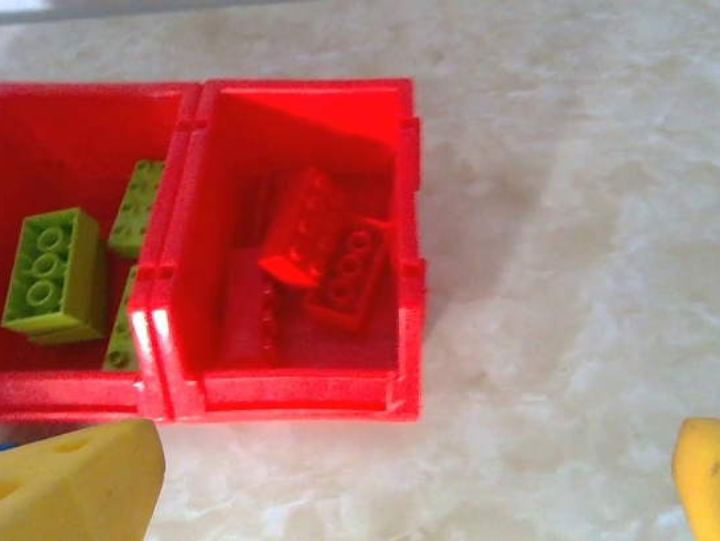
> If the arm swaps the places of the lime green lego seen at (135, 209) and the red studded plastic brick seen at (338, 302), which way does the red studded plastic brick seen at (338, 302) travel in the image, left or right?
left
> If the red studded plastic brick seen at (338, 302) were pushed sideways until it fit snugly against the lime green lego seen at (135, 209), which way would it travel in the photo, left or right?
left
